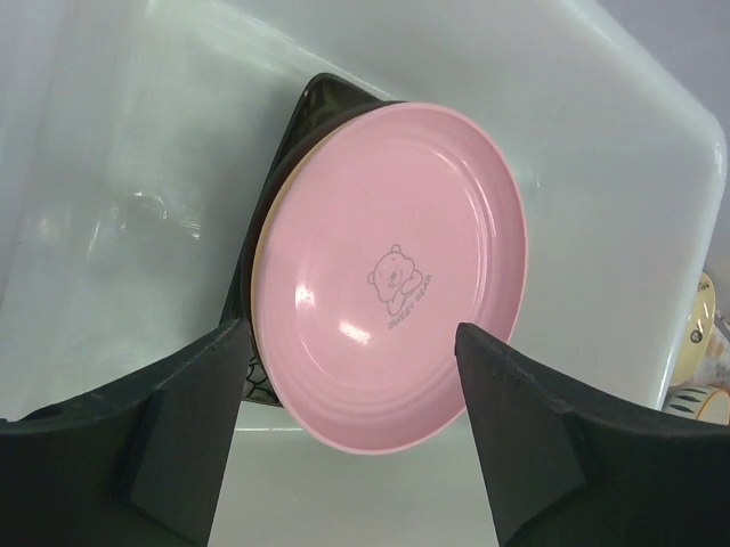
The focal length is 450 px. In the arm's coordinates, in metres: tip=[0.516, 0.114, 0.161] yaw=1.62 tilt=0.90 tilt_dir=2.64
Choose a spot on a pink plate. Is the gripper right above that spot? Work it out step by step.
Pink plate: pixel (394, 244)
Going straight down, the gripper lands at: (267, 295)
Error right in the picture ≈ 0.080 m
Error up in the picture ≈ 0.021 m
Picture right, in the arm's axes = (cos(yaw), sin(yaw)) = (cos(1.62), sin(1.62)) = (-0.049, 0.999)
Picture up, in the arm's axes = (-sin(yaw), cos(yaw)) = (-0.999, -0.049)
Move = error right · picture right + error up · picture up = 0.080 · (-0.049, 0.999) + 0.021 · (-0.999, -0.049) = (-0.025, 0.079) m
Goal = tip + move = (0.516, 0.114) + (-0.025, 0.079) = (0.491, 0.193) m
Distance to move = √((-0.025)² + 0.079²) = 0.083 m
Lined up (within 0.02 m)? 0.083 ≥ 0.02, so no
